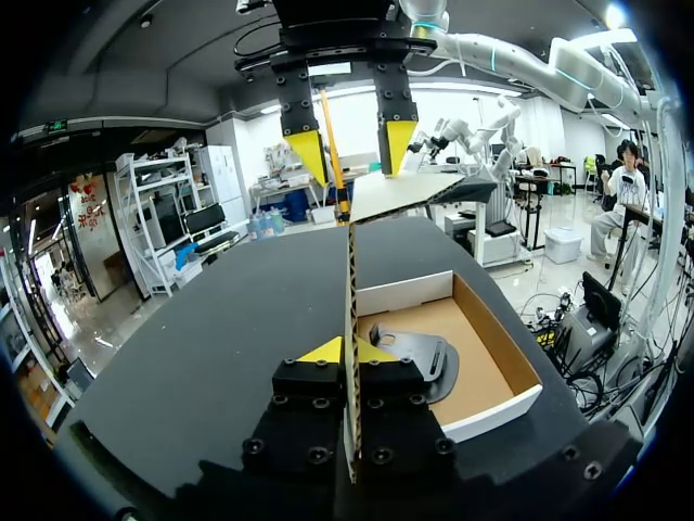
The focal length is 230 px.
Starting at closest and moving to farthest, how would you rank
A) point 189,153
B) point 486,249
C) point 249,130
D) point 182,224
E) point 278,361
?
point 278,361
point 486,249
point 182,224
point 189,153
point 249,130

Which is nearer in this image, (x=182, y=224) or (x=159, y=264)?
(x=159, y=264)

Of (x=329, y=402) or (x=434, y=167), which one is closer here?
(x=329, y=402)

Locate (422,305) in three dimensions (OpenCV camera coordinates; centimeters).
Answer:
(9.6, 6.6, 28.4)

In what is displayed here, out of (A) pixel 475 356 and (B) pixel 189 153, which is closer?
(A) pixel 475 356

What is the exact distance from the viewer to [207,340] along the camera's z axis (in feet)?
0.92

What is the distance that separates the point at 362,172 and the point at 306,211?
1354 mm

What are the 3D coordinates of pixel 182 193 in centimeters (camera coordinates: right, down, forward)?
(-265.3, -98.2, 286.6)

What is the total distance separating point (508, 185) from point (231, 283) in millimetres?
2018

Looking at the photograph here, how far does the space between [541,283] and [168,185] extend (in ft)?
14.84

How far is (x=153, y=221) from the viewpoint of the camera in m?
2.07

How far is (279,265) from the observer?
51.0cm

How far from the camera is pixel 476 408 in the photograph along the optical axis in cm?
13.5

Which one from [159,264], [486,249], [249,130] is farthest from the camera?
[249,130]

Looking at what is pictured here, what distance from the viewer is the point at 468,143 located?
118.9 cm

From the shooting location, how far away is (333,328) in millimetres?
279

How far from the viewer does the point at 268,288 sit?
0.41 meters

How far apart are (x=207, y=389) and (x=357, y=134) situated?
16.036 ft

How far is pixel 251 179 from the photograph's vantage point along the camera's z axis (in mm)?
4424

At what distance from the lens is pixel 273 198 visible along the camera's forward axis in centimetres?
451.8

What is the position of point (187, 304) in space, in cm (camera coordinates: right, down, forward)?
(-35.0, 10.7, 39.9)

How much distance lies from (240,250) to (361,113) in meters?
4.51

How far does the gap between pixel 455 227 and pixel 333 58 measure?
2.10 metres
